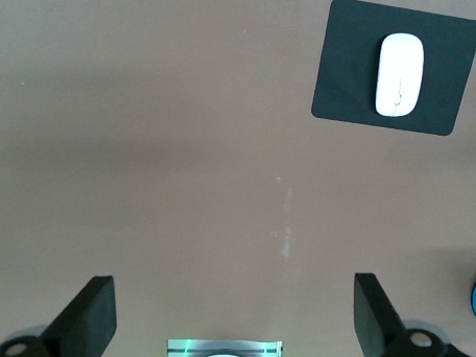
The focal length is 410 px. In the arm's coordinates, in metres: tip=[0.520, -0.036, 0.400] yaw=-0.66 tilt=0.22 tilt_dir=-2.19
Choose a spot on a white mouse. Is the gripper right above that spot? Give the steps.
White mouse: at (401, 55)
Going straight down, the gripper lands at: (250, 84)
Offset right in the picture ≈ 0.197 m
Offset up in the picture ≈ 0.036 m
Picture right, in the arm's axes = (cos(yaw), sin(yaw)) = (cos(-0.66), sin(-0.66)) = (0.790, -0.613)
Picture up, in the arm's axes = (-sin(yaw), cos(yaw)) = (0.613, 0.790)
Move = offset right × picture right + offset up × picture up = 0.197 × (0.790, -0.613) + 0.036 × (0.613, 0.790) = (0.178, -0.092) m
New position = tip + move = (0.520, -0.036) + (0.178, -0.092) = (0.698, -0.128) m
Distance to move = √(0.178² + (-0.092)²) = 0.200 m
Lined up (within 0.02 m)? 0.200 ≥ 0.02, so no
